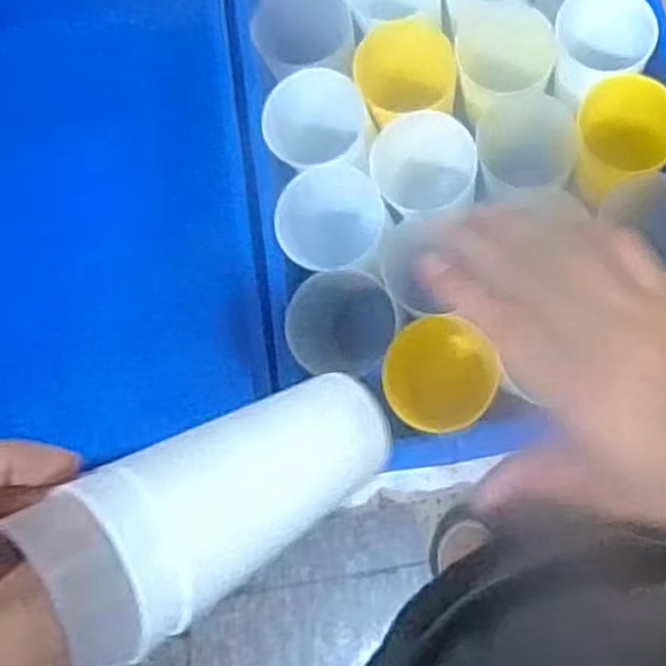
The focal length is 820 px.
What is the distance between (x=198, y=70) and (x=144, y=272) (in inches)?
6.06

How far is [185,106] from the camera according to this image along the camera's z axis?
2.060 feet

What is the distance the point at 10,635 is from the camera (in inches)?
11.42

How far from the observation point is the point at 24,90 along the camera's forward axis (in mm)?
643

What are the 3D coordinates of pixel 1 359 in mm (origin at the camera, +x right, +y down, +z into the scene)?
(-216, 11, 622)

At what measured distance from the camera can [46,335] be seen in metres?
0.626

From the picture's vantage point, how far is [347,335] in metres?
0.583

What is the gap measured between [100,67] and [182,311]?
19.5 cm

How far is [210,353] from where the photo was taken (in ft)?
2.037

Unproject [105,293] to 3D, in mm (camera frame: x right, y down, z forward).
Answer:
(-157, -34, 635)

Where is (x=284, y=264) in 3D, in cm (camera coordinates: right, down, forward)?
(-2.6, -4.2, 48.7)

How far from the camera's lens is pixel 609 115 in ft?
1.576

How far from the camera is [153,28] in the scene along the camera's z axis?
2.024 feet

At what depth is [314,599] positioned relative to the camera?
4.303ft
